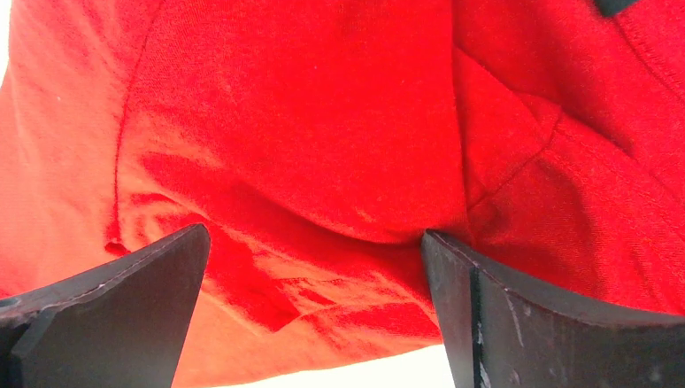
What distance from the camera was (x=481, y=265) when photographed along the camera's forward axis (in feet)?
0.33

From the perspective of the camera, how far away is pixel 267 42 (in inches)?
4.58

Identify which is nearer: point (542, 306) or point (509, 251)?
point (542, 306)

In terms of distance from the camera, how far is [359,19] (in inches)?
4.19

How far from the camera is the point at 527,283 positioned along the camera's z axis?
0.290 ft

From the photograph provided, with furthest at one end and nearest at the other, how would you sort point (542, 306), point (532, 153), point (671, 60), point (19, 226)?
point (19, 226)
point (532, 153)
point (671, 60)
point (542, 306)

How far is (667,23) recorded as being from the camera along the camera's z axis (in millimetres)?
89

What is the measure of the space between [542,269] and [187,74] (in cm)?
13.8

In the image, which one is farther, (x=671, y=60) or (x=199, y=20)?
(x=199, y=20)

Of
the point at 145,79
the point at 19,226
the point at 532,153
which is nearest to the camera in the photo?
the point at 532,153

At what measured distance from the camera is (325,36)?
0.11m

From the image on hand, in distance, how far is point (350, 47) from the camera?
0.365 feet

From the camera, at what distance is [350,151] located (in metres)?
0.13

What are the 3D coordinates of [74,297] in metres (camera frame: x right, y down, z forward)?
(-0.055, 0.021, 0.077)

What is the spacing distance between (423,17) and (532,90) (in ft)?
0.12

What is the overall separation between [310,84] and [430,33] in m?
0.04

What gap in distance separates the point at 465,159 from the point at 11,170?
234 millimetres

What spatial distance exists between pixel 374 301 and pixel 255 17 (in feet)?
0.37

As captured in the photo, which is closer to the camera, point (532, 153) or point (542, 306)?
point (542, 306)

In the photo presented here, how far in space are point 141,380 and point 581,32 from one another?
14.2 centimetres

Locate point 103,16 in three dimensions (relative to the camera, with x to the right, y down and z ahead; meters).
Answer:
(-0.082, -0.061, 0.126)

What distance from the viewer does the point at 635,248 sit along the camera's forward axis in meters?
0.12

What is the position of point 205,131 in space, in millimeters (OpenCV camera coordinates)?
(-50, -23, 137)
